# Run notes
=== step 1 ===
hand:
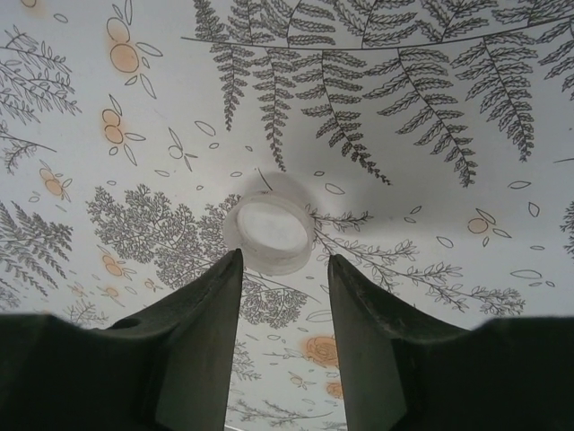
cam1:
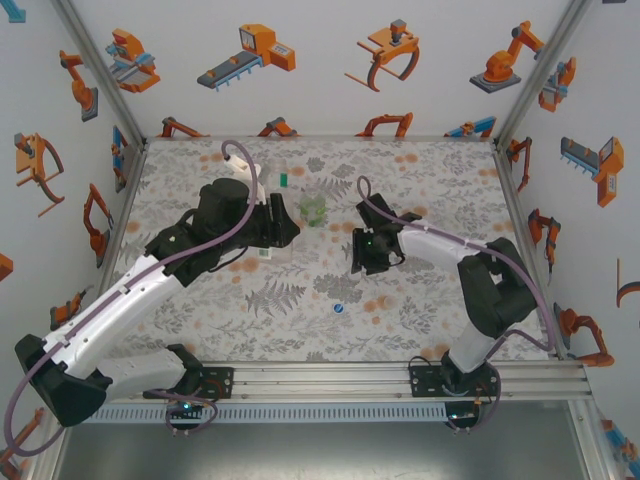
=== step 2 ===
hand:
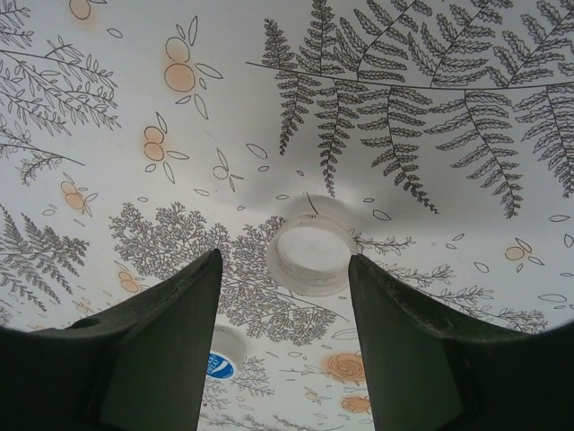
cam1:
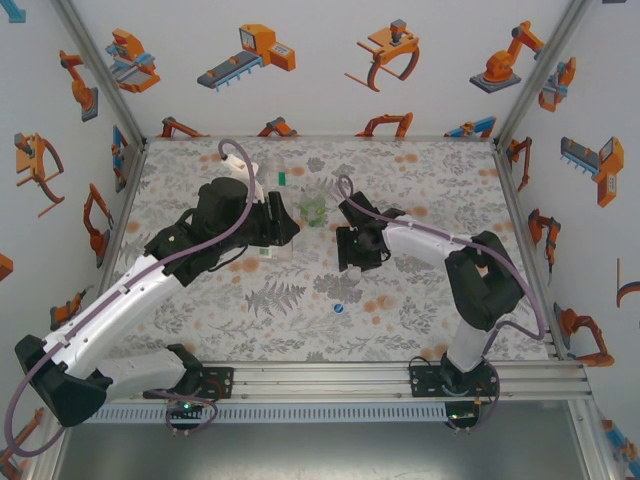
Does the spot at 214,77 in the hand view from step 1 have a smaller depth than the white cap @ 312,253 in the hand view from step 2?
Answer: yes
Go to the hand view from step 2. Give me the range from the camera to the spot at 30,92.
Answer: 15.4 cm
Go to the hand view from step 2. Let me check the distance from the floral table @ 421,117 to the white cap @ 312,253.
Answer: 7.7 cm
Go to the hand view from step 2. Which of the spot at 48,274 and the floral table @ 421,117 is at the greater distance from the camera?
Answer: the spot at 48,274
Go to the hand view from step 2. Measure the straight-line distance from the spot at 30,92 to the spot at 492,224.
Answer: 20.7 cm
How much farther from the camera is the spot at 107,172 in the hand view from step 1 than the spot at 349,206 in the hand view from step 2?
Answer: 2.4 cm
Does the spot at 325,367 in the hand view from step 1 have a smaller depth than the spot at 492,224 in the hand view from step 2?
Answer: no
